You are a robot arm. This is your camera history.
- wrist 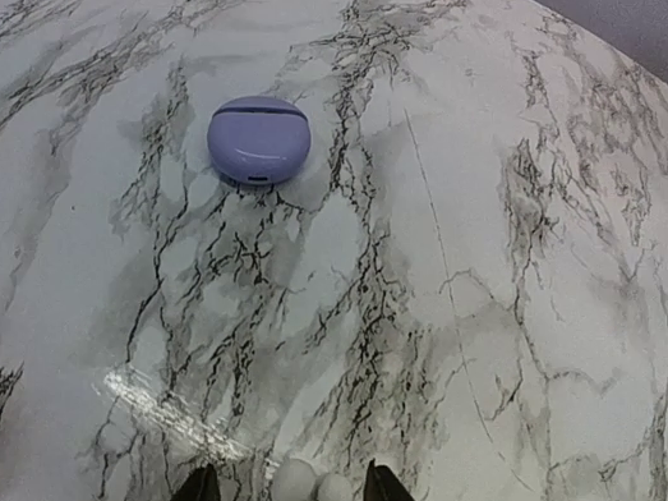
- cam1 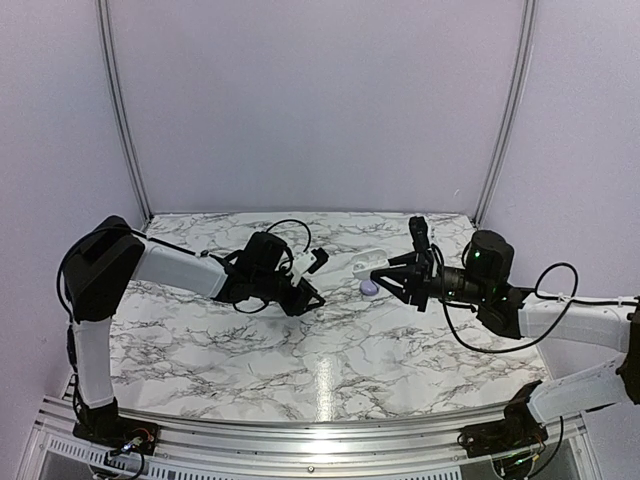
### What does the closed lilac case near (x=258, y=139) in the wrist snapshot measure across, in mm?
48 mm

